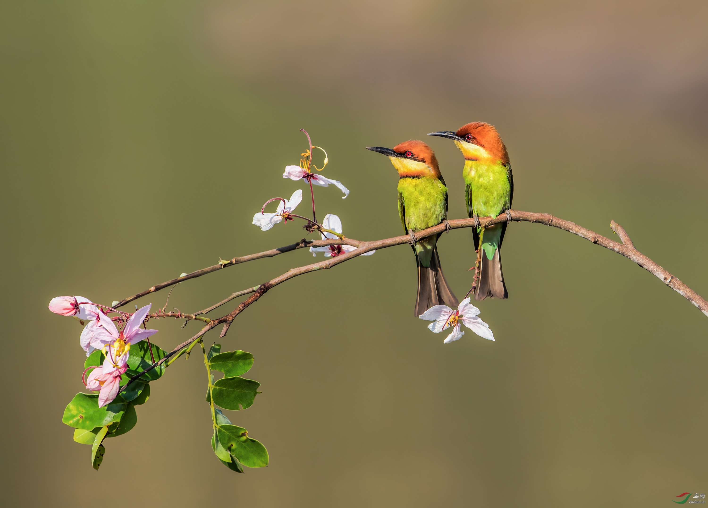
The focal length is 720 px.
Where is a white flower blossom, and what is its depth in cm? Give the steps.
Location: (456, 319)
Opposite edges: (418, 316), (488, 326)
Size in pixels = sqrt((488 - 418)^2 + (326 - 316)^2) = 71 px
Actual size: about 6.3 cm
Distance from the camera = focal length * actual size / size in pixels = 720 * 6.3 / 71 = 63.9 cm
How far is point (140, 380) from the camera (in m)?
0.533
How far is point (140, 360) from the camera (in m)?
0.548
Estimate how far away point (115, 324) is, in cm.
52.1
